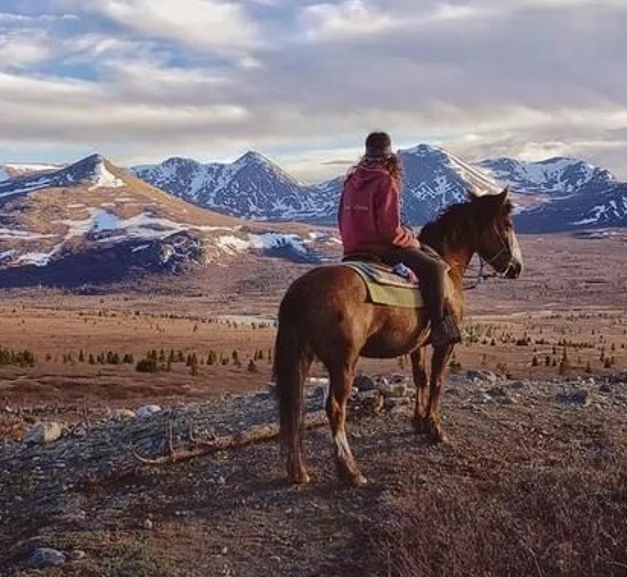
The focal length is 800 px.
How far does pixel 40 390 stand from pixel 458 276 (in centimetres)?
2031

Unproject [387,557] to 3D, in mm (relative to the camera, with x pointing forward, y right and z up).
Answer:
(6096, 559, -2055)

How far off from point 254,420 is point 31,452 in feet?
12.3

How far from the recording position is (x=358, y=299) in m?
8.94

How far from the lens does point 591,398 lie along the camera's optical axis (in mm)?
14169

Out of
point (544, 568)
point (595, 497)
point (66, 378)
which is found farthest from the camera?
point (66, 378)

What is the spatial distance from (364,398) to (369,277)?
11.4 feet

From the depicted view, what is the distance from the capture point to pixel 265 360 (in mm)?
43247

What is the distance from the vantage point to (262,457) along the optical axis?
395 inches

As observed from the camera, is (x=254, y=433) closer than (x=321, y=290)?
No

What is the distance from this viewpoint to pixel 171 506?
8.50m

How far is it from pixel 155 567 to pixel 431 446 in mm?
4455

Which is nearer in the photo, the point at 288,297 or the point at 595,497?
the point at 595,497

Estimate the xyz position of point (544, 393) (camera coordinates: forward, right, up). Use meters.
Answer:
(14.82, 4.18, -1.92)

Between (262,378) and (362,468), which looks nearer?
(362,468)

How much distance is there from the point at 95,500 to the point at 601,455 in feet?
19.7

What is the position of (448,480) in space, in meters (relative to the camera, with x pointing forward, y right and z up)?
(8.92, 1.48, -2.13)

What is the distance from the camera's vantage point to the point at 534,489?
7605 mm

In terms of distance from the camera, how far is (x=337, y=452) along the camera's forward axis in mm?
8788

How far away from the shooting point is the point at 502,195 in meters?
10.8

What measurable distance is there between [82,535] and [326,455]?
130 inches

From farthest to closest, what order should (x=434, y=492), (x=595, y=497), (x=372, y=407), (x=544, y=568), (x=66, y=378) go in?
(x=66, y=378)
(x=372, y=407)
(x=434, y=492)
(x=595, y=497)
(x=544, y=568)

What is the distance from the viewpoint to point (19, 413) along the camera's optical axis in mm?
21353
